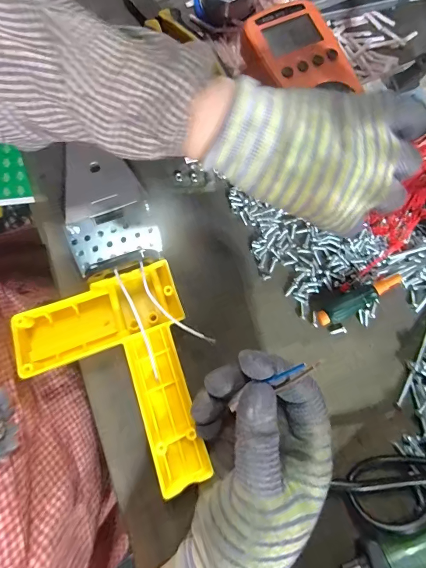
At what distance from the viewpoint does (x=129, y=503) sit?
279mm

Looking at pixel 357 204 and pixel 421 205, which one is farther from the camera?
pixel 421 205

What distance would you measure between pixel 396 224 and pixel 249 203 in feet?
0.412

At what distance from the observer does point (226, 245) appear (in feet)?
0.929

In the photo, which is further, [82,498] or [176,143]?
[82,498]

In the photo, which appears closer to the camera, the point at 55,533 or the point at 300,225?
the point at 55,533

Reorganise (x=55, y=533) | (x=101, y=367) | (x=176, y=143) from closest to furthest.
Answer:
(x=176, y=143) < (x=55, y=533) < (x=101, y=367)

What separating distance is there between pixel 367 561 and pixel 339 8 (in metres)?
0.448

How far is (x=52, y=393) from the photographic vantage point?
0.290m

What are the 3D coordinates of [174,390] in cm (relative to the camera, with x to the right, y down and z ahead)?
(-2.8, 6.9, 26.0)

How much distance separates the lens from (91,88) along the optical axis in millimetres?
157

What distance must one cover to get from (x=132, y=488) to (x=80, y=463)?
0.044 metres

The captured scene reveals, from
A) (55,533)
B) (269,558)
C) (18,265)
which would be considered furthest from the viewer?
(18,265)

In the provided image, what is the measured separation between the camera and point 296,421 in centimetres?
21.8

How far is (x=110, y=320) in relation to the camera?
265 mm

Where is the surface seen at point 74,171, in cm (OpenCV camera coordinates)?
(-11.3, -9.5, 25.5)

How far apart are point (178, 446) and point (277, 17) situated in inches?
12.74

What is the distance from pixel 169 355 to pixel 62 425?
4.15 inches

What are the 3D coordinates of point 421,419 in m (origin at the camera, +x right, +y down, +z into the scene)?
(0.163, 0.098, 0.291)

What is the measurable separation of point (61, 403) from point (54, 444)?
0.098ft

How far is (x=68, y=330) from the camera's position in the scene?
0.263 m

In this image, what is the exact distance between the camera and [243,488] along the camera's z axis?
203 millimetres

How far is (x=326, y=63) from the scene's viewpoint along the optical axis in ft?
0.719
